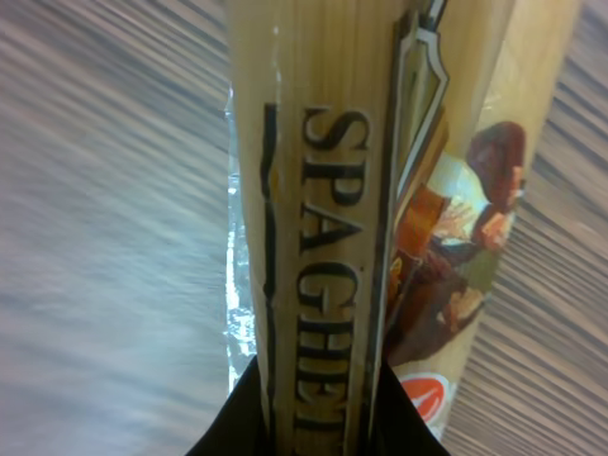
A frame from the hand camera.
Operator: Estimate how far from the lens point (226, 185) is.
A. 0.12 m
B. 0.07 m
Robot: A.
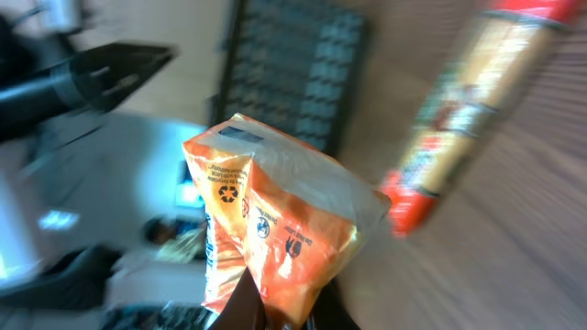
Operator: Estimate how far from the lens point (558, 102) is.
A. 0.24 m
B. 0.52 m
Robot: A.
